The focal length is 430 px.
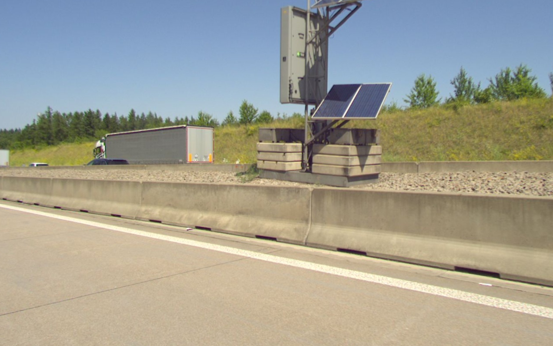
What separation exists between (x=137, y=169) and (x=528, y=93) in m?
30.4

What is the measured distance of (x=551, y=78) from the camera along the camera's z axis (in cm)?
3339

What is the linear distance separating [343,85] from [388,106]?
3393cm

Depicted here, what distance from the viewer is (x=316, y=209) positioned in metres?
7.68

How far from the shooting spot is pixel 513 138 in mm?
28665

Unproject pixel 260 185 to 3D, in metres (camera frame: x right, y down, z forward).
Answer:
(-0.31, 0.24, 8.76)

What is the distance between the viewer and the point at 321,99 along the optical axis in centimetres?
974

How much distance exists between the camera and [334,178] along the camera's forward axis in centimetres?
875

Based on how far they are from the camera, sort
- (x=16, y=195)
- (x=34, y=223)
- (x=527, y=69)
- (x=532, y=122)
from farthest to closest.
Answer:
(x=527, y=69) → (x=532, y=122) → (x=16, y=195) → (x=34, y=223)

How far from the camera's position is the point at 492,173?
8366 millimetres

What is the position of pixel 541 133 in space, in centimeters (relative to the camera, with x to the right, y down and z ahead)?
(1765, -255, 2796)

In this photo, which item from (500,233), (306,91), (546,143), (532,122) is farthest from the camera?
(532,122)

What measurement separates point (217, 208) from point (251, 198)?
3.85 ft

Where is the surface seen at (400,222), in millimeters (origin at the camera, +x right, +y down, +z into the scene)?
(1862, 715, 6445)

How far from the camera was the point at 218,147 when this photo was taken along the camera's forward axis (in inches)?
1275

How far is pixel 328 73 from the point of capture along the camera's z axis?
31.3 feet

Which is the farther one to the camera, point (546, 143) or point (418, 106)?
point (418, 106)

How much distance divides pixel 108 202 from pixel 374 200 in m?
8.93

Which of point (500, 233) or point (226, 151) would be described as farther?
point (226, 151)

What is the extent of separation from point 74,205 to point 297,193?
9448mm

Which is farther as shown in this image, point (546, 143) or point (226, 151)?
point (226, 151)

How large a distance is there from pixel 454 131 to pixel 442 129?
1.12 metres

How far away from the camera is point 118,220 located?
39.2ft
